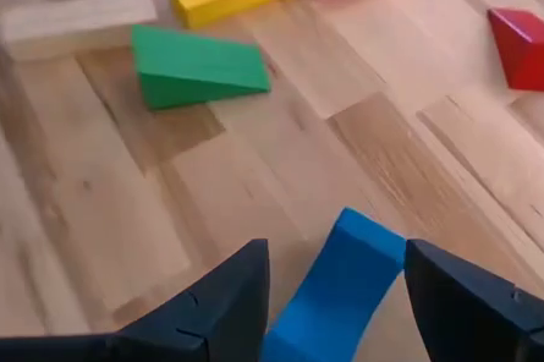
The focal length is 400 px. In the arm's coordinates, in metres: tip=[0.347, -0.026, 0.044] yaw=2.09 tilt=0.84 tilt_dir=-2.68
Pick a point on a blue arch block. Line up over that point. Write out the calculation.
Blue arch block: at (333, 299)
Going straight down, the gripper lands at: (326, 292)
Gap right in the picture ≈ 0.003 m
Gap up in the picture ≈ -0.001 m
Picture right, in the arm's axes = (cos(yaw), sin(yaw)) = (cos(2.09), sin(2.09)) = (-0.496, 0.868)
Picture up, in the arm's axes = (-sin(yaw), cos(yaw)) = (-0.868, -0.496)
Move = gap right * picture right + gap up * picture up = 0.003 * (-0.496, 0.868) + (-0.001) * (-0.868, -0.496) = (-0.001, 0.003) m
Goal = tip + move = (0.347, -0.026) + (-0.001, 0.003) = (0.346, -0.023) m
Distance to move = sqrt((-0.001)^2 + 0.003^2) = 0.003 m
Lined up before the move (within 0.02 m)? 0.003 < 0.02, so yes
